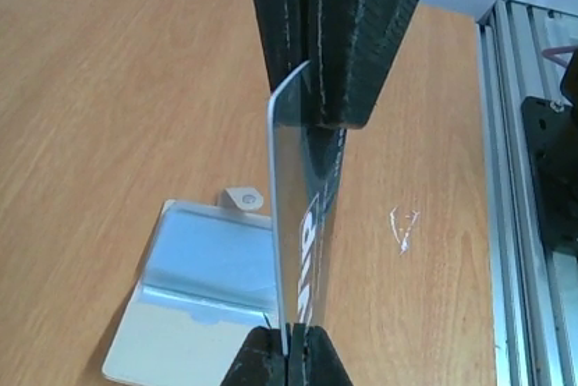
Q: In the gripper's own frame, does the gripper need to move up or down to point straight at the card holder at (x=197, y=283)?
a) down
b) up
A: a
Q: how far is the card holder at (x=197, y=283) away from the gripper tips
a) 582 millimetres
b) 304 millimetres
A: b
